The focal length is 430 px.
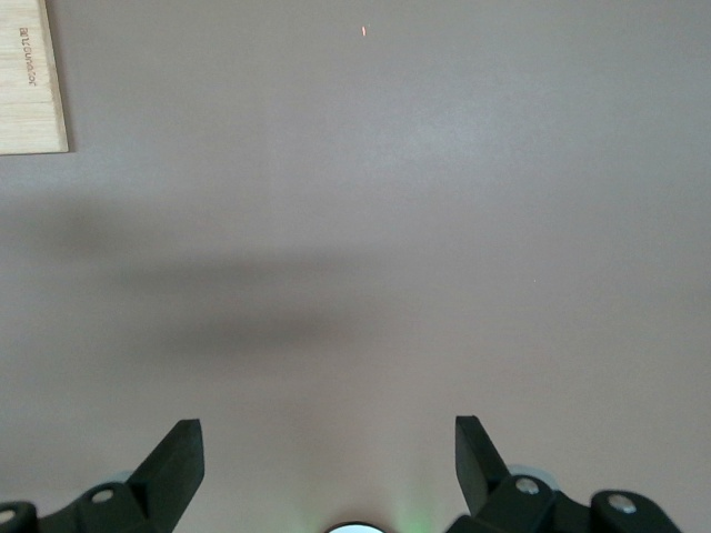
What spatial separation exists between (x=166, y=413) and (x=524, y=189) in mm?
630

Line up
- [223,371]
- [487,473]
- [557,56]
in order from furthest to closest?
[223,371] → [557,56] → [487,473]

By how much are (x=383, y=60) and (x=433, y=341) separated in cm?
39.6

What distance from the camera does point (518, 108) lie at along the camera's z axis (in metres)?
0.573

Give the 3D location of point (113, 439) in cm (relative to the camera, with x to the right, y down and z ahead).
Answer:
(-38.7, 27.1, 67.4)

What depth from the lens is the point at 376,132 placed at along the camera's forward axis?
1.911ft

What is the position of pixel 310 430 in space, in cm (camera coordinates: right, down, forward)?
(-7.4, 25.1, 66.4)

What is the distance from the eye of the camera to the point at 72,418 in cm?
67.0

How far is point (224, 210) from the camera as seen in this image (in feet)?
1.989

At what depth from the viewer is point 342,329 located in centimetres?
63.4

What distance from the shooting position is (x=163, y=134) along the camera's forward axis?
58.9 centimetres

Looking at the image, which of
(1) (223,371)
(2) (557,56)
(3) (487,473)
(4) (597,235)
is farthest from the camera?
(1) (223,371)

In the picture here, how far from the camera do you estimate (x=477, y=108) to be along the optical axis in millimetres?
574

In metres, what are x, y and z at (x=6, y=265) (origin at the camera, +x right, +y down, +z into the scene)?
(-0.519, -0.003, 0.627)

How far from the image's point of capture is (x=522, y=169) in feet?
1.924

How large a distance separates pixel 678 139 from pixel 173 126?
68.5 cm

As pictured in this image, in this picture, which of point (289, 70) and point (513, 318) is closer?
point (289, 70)

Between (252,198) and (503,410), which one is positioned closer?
(252,198)

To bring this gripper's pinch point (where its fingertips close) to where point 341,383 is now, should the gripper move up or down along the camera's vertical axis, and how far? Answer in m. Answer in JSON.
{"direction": "down", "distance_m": 0.114}

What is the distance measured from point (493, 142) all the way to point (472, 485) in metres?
0.532

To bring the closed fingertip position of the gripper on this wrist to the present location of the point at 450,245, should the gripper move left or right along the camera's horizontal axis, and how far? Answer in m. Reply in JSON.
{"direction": "right", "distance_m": 0.141}

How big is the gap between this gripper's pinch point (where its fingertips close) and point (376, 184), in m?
0.467

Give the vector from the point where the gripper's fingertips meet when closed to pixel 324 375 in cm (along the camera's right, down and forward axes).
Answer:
(-3.9, 10.2, 48.3)

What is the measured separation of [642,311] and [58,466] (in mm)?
934

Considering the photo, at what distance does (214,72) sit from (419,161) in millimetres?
300

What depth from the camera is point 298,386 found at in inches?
25.65
